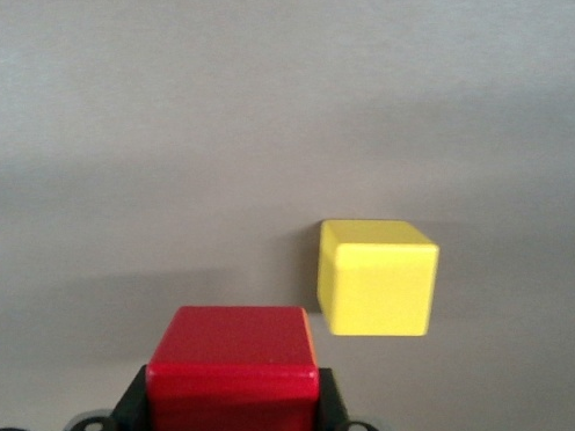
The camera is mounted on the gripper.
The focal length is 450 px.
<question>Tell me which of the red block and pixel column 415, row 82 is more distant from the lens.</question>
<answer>Pixel column 415, row 82 is deeper.</answer>
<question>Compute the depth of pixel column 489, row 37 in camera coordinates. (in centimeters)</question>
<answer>It's about 25.0 cm away.</answer>
